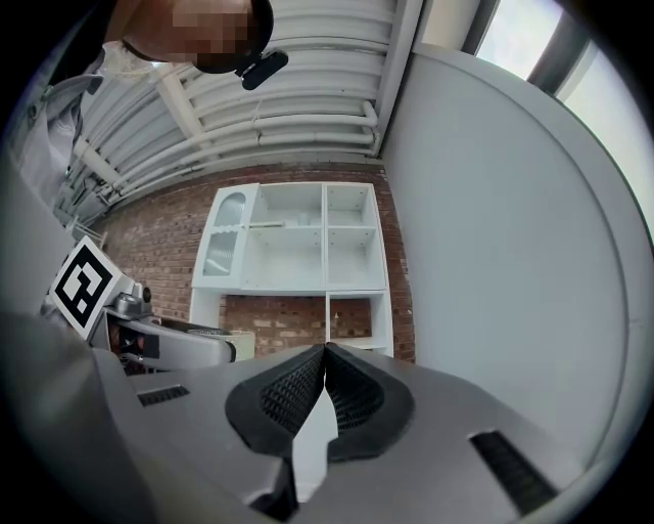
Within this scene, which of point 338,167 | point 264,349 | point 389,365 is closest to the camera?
point 389,365

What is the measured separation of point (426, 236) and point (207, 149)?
1790mm

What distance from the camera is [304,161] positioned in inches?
44.41

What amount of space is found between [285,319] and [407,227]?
867 mm

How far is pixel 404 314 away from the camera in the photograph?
756 mm

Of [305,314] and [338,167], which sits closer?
[305,314]

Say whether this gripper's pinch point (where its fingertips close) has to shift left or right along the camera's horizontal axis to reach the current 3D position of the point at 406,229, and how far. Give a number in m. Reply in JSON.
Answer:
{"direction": "right", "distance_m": 0.489}

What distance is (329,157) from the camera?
1.150 m

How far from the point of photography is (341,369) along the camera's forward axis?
0.083 meters

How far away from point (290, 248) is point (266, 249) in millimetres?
132

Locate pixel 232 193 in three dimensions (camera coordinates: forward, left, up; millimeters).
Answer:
(761, 546, 388)

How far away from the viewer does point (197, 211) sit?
3.137 feet

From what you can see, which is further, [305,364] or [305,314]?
[305,314]

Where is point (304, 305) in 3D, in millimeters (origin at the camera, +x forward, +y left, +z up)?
(762, 121, -222)

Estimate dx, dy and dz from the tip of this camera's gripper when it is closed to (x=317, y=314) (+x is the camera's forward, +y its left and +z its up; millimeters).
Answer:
(640, 46, -212)

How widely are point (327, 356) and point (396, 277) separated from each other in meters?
0.818

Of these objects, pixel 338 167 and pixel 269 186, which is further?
pixel 338 167

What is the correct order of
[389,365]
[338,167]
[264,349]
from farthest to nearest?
[338,167] → [264,349] → [389,365]

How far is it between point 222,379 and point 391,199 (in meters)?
1.195

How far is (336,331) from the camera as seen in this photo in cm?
71.5

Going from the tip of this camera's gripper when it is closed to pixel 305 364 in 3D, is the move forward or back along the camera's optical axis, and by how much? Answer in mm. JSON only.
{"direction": "back", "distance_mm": 27}

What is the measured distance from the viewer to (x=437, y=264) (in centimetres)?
61.4

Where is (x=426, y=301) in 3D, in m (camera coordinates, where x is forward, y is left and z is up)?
(0.678, -0.489, -0.196)

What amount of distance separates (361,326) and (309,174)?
3.574 feet

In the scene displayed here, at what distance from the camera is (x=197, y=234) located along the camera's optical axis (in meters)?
0.889

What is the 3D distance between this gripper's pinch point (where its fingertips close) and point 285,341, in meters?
0.715

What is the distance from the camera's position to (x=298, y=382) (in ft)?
0.232
